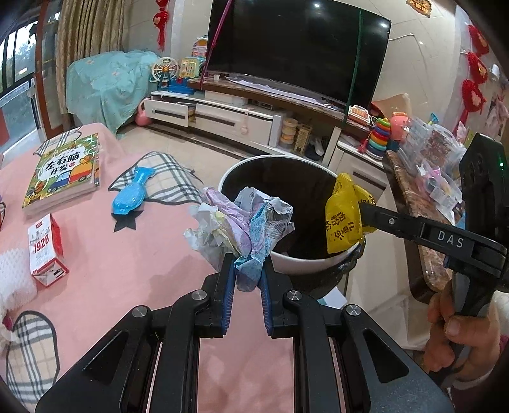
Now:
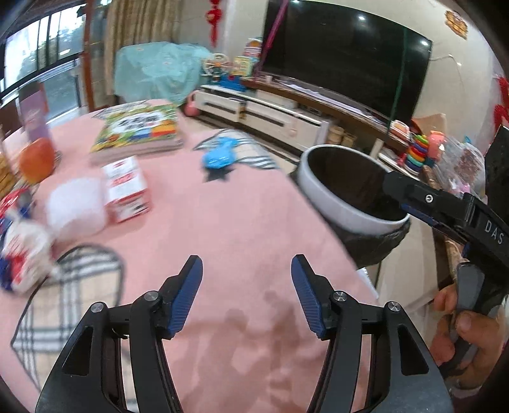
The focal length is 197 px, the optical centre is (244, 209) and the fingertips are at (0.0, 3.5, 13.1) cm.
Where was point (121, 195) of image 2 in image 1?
[39, 263]
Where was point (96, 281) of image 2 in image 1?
[42, 345]
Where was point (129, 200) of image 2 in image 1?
[47, 268]
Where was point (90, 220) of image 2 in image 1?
[25, 289]
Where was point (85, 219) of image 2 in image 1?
[22, 288]
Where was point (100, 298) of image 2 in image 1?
[47, 359]
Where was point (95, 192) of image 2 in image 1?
[21, 263]
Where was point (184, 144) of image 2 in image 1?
[100, 183]
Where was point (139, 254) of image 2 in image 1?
[64, 320]
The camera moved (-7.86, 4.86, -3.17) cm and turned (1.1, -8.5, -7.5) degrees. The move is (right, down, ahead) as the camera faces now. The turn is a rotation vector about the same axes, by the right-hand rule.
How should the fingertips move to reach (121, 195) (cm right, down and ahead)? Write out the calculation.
In image 1: (39, 263)
Lens distortion: too large to triangulate
Depth by eye ≈ 17.9 cm
Right of the camera ≈ -13.1 cm
Down from the camera ≈ -1.5 cm
Offset = (right, down, depth) − fingertips = (-13.1, -1.5, 17.9) − (0.0, 3.5, 13.1) = (-13.1, -5.0, 4.8) cm
Between the fingers? no
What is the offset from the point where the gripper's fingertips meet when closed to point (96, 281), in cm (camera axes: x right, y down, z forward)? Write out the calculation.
In image 1: (42, 345)
Lens distortion: too large to triangulate
Depth by eye ≈ 13.5 cm
Right of the camera ≈ -13.7 cm
Down from the camera ≈ 6.7 cm
Offset = (right, down, depth) − fingertips = (-13.7, 6.7, 13.5) − (0.0, 3.5, 13.1) = (-13.7, 3.2, 0.4) cm
Between the fingers? no
